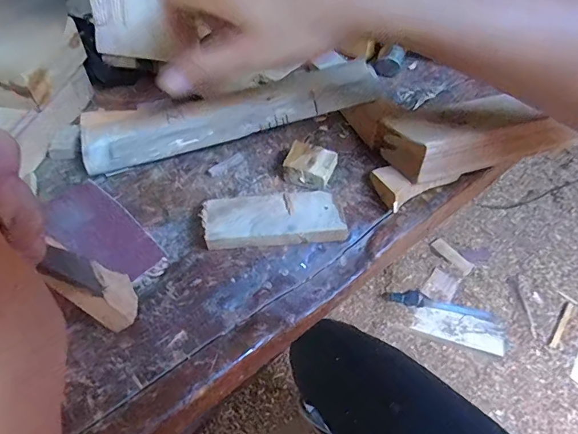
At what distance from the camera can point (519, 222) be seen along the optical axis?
1.552 meters

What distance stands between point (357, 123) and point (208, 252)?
0.604 feet

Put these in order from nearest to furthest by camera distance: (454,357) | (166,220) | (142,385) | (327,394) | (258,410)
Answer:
(142,385) < (166,220) < (327,394) < (258,410) < (454,357)

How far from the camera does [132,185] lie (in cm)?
35.3

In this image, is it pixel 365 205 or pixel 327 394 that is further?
pixel 327 394

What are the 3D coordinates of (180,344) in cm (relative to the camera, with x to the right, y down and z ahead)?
(-6.7, 7.9, 26.7)

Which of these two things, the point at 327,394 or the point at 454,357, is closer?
the point at 327,394

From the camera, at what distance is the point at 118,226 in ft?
1.055

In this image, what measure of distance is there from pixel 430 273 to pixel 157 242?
3.750ft

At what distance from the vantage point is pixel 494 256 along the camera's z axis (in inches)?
56.43

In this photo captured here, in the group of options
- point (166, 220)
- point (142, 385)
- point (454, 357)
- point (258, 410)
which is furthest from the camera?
point (454, 357)

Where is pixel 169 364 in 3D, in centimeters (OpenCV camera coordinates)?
(-7.2, 8.9, 25.9)

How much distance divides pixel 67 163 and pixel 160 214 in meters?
0.110

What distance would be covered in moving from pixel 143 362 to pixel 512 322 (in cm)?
129.8

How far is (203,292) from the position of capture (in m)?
0.290

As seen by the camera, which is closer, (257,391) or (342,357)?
(342,357)

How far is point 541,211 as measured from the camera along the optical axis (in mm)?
1601

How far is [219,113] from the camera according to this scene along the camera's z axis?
1.149 ft

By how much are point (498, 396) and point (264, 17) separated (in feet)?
4.016

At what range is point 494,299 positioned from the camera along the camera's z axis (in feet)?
4.342

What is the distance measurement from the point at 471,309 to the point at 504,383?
21.4cm

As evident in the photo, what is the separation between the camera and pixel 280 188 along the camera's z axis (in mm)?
352

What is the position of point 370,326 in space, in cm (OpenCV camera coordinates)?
(23.4, 31.4, 122.3)
